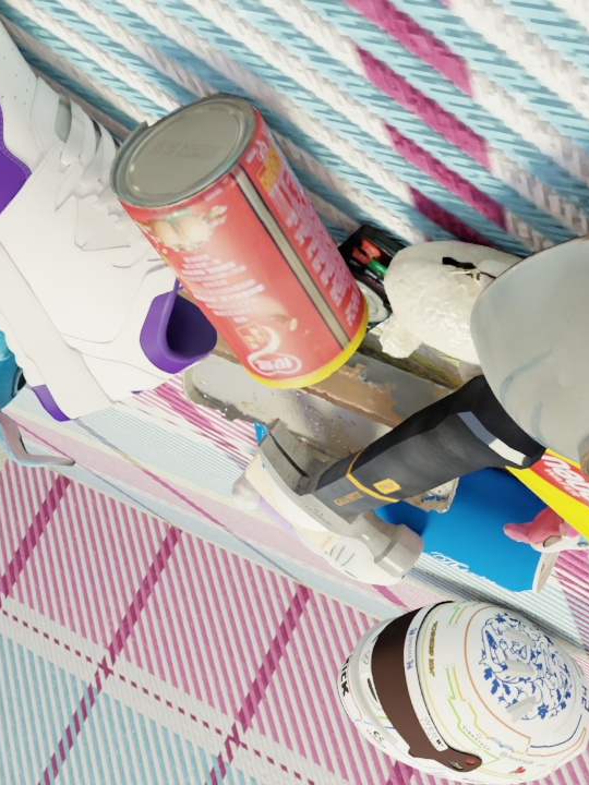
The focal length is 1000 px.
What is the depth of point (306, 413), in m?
0.63
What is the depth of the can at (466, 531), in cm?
74.0
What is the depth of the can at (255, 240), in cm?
43.6
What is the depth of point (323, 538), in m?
1.04
